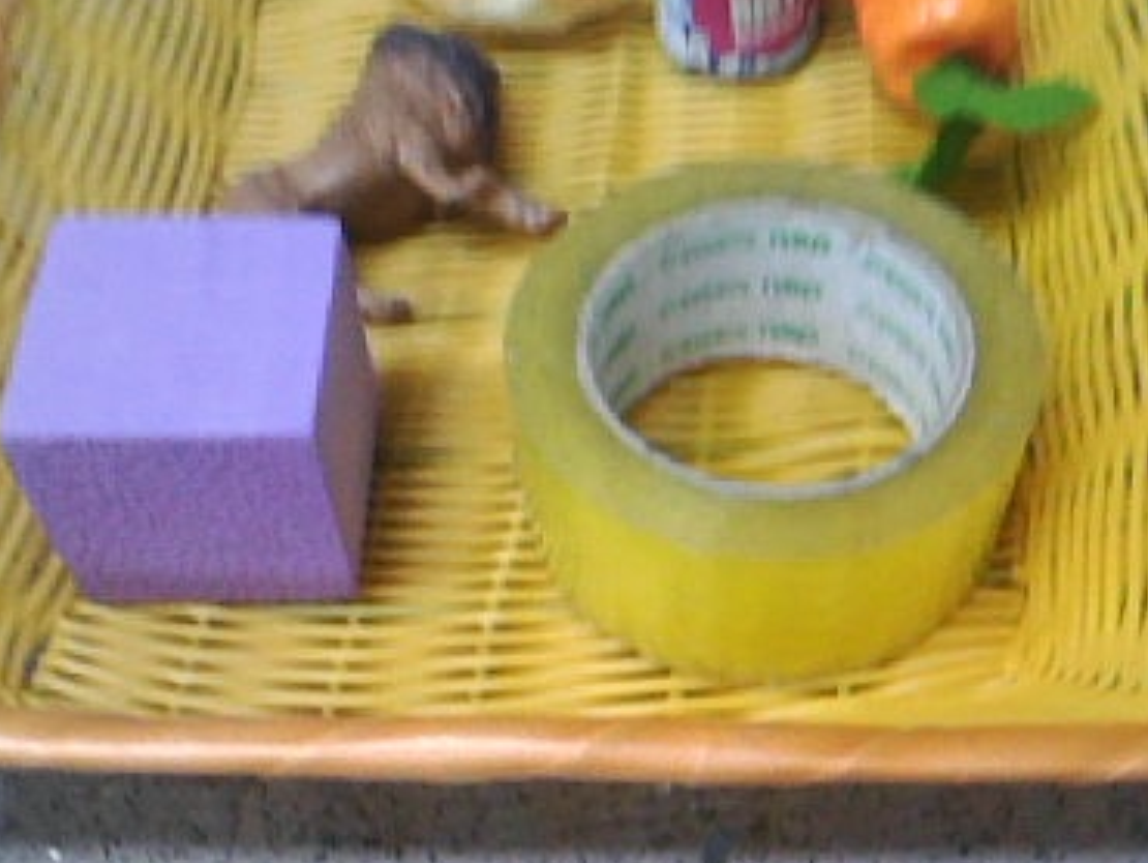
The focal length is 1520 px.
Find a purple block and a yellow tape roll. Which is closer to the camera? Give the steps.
Purple block: pixel (190, 402), depth ≈ 28.9 cm
Yellow tape roll: pixel (845, 271), depth ≈ 34.3 cm
Comparison: 28.9 < 34.3
Closer: purple block
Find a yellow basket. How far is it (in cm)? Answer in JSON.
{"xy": [156, 45], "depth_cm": 41.7}
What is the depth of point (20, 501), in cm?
33.5
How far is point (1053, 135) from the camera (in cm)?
38.7
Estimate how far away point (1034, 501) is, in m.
0.339
